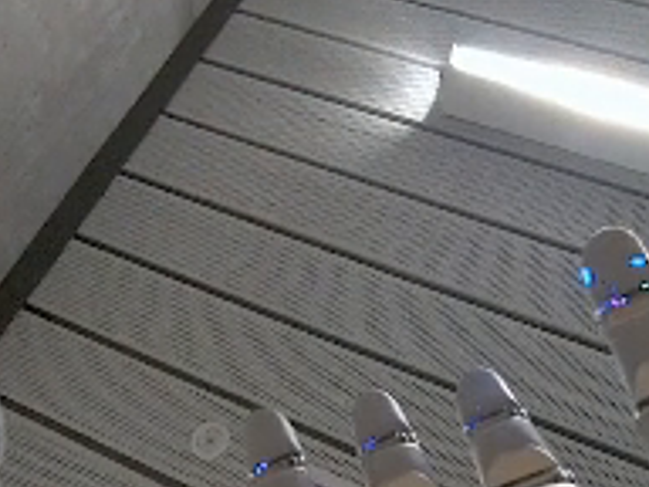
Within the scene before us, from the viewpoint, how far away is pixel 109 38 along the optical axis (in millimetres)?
1831

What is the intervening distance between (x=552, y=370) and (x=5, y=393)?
1128 mm

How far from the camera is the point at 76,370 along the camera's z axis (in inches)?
60.58

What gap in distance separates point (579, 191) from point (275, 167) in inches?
27.79

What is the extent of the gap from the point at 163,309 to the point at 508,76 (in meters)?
0.93

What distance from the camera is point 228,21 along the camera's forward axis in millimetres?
2190

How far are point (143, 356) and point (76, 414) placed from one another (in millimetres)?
178

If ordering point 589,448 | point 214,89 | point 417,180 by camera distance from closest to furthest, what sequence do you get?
point 589,448
point 417,180
point 214,89

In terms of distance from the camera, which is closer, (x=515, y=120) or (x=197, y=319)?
(x=197, y=319)

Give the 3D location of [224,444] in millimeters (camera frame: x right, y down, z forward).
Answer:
(-198, 367, 1430)

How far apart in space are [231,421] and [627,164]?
1.05 m

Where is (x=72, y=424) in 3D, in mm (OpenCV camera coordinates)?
(-514, 339, 1464)

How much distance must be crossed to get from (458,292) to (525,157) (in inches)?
15.79

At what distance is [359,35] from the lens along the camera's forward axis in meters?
2.14

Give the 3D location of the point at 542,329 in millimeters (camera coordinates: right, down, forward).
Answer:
(450, 173, 1578)

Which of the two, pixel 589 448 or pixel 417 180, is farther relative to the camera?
pixel 417 180

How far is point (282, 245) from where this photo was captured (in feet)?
5.67

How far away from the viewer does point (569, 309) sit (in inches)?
63.13

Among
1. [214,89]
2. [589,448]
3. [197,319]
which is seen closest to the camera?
[589,448]

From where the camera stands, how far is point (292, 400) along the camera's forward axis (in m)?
1.49

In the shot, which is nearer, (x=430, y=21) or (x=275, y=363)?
(x=275, y=363)

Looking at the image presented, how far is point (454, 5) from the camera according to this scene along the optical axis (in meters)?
2.19

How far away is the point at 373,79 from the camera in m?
2.04
